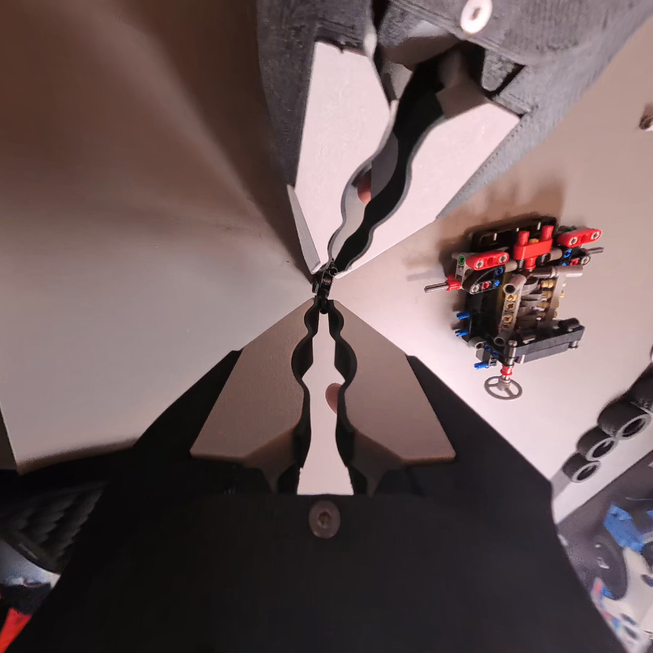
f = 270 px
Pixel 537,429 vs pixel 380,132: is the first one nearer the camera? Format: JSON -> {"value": false}
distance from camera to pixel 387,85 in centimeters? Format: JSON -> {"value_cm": 7.8}
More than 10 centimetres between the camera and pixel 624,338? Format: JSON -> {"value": true}
